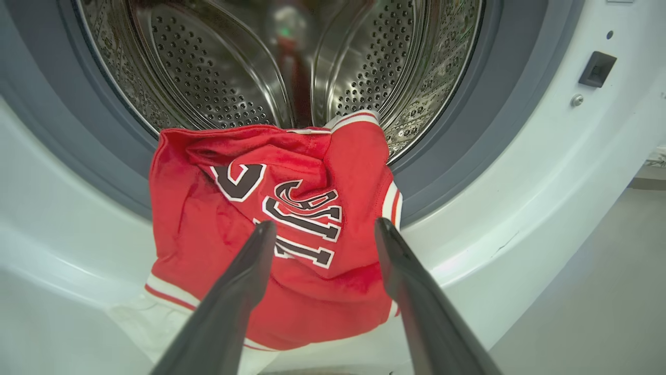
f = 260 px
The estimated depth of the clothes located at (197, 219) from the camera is 17 cm.
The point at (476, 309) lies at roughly 26 cm from the camera.
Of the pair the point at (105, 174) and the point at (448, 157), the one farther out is the point at (448, 157).
